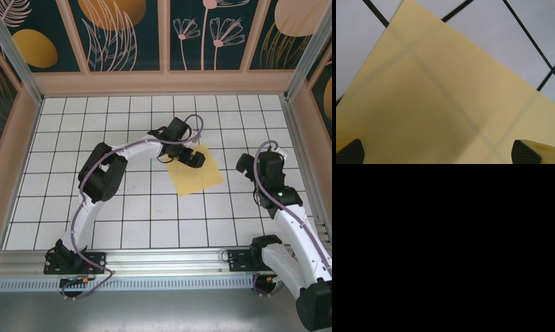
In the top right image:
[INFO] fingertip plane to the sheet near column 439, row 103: 3.0 cm
